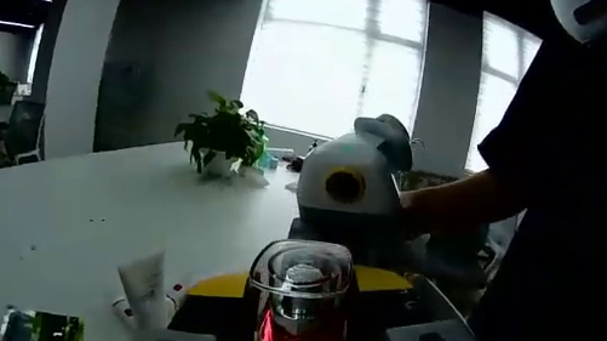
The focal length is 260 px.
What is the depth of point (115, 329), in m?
0.247
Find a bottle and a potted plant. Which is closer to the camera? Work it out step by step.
Bottle: pixel (301, 317), depth ≈ 8.6 cm
Potted plant: pixel (221, 138), depth ≈ 103.5 cm
Compare the depths: 8.6 < 103.5
Closer: bottle
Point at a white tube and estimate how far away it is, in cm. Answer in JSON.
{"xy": [143, 284], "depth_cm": 20.2}
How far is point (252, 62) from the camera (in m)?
2.608
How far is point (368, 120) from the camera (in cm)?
19.2
